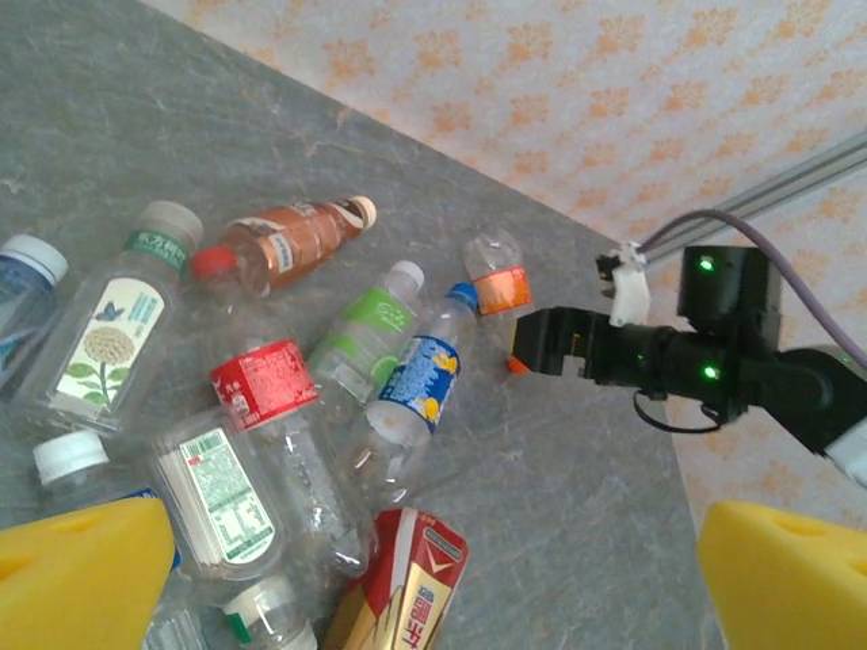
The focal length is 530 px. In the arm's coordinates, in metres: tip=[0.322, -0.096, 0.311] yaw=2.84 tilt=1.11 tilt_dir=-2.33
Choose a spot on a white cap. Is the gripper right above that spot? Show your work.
White cap: at (73, 452)
Spot straight below the gripper: (84, 578)
Gap right in the image ≈ -0.028 m
Gap up in the image ≈ 0.057 m
Image right, in the arm's axes = (cos(yaw), sin(yaw)) = (cos(2.84), sin(2.84)) = (-0.955, 0.297)
Image up, in the arm's axes = (-sin(yaw), cos(yaw)) = (-0.297, -0.955)
Move = gap right × image right + gap up × image up = -0.028 × (-0.955, 0.297) + 0.057 × (-0.297, -0.955) = (0.010, -0.063) m
Goal = tip + move = (0.322, -0.096) + (0.010, -0.063) = (0.332, -0.159) m
Length of the move = √(0.010² + (-0.063)²) = 0.064 m
Lined up (within 0.02 m)? 0.064 ≥ 0.02, so no
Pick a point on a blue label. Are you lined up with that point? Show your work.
Blue label: at (420, 385)
Spot straight below the gripper: (84, 578)
Gap right in the image ≈ 0.190 m
Gap up in the image ≈ 0.143 m
Image right, in the arm's axes = (cos(yaw), sin(yaw)) = (cos(2.84), sin(2.84)) = (-0.955, 0.297)
Image up, in the arm's axes = (-sin(yaw), cos(yaw)) = (-0.297, -0.955)
Move = gap right × image right + gap up × image up = 0.190 × (-0.955, 0.297) + 0.143 × (-0.297, -0.955) = (-0.224, -0.080) m
Goal = tip + move = (0.322, -0.096) + (-0.224, -0.080) = (0.098, -0.176) m
Length of the move = √((-0.224)² + (-0.080)²) = 0.238 m
Lined up (within 0.02 m)? 0.238 ≥ 0.02, so no
